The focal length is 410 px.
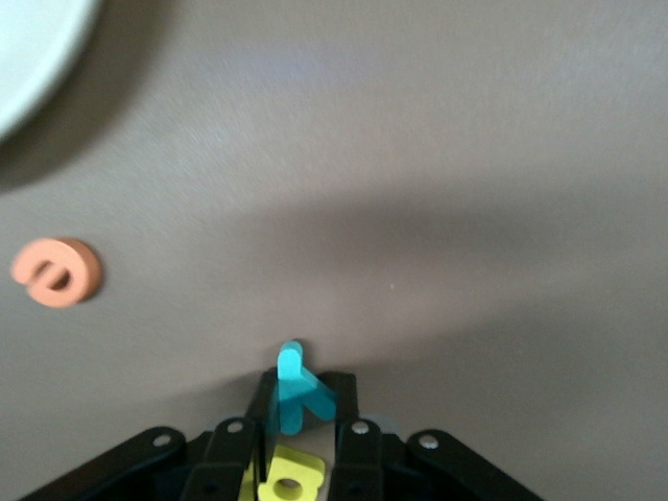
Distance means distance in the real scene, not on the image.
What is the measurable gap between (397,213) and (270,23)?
0.081 meters

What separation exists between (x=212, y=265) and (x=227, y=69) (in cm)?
7.1

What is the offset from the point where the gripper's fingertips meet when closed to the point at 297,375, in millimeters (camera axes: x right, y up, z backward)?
(-3, 14, 15)

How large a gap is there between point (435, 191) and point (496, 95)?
40 millimetres

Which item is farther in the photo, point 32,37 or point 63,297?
point 63,297

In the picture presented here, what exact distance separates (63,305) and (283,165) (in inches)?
3.79

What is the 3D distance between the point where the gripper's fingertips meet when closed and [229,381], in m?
0.033

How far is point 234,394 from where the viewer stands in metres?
0.162

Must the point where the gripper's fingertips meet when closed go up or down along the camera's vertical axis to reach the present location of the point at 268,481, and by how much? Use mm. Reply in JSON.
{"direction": "down", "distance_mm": 33}

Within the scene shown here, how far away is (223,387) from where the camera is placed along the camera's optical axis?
162 mm

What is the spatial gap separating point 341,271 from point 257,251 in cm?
3.3

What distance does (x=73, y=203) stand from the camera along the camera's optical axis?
0.490ft

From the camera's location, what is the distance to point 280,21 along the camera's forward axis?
141mm

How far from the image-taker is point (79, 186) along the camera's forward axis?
149mm

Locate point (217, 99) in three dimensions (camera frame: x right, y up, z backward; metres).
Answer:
(-0.043, 0.055, -0.144)

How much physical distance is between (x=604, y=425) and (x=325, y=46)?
0.186 metres

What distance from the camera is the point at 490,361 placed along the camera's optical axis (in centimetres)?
16.1

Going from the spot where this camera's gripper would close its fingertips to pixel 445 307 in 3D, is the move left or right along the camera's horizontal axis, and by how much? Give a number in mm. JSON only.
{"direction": "right", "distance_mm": 53}

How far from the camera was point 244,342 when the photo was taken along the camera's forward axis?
15.9cm

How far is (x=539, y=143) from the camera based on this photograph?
0.484ft

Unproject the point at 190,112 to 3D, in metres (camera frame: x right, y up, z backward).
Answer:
(-0.053, 0.050, -0.145)

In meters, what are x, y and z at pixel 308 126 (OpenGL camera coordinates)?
(-0.010, 0.045, -0.146)

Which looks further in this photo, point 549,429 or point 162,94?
point 549,429

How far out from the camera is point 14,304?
0.510ft
